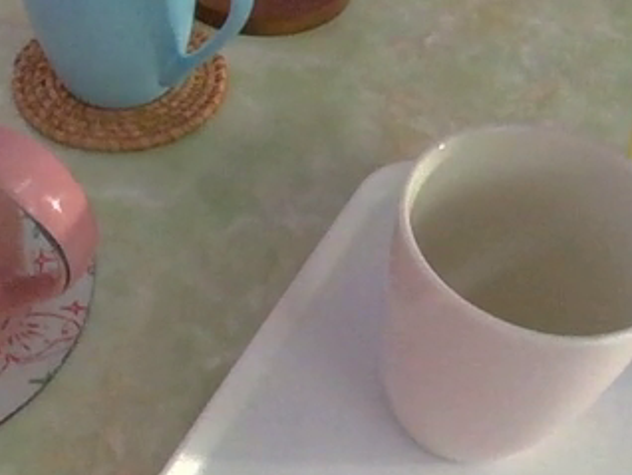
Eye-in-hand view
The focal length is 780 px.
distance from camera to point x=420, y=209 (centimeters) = 25
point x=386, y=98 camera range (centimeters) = 41
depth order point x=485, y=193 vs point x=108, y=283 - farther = point x=108, y=283
